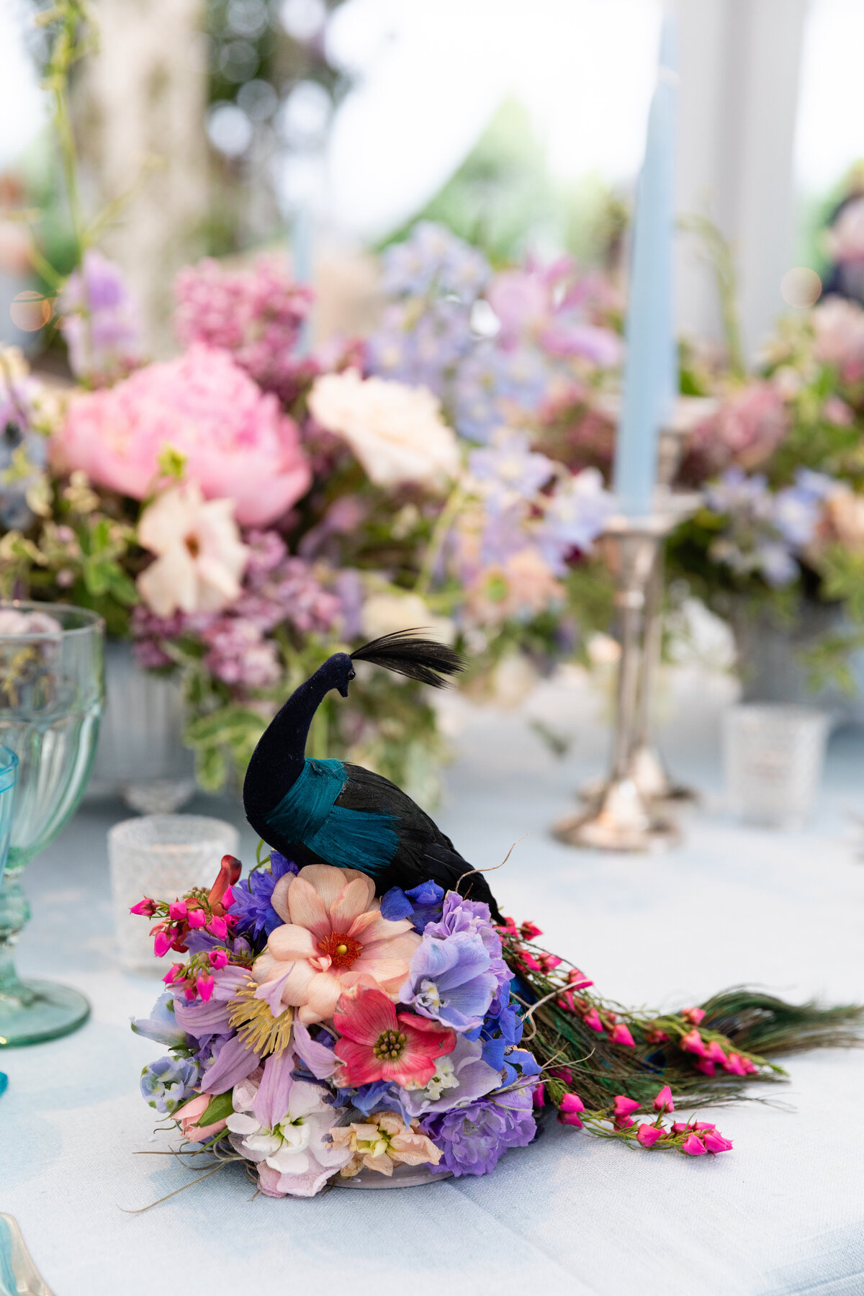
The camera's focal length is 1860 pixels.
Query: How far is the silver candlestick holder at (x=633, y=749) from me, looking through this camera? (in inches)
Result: About 42.4 inches.
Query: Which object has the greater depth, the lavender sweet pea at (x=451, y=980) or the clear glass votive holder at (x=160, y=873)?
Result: The clear glass votive holder.
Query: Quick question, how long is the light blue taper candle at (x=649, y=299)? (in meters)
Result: About 0.273 meters.
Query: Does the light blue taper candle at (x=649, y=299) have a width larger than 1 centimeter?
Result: Yes.
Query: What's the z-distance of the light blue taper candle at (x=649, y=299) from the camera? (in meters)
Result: About 1.024 meters.
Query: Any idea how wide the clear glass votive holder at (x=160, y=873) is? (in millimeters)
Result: About 50 millimeters.
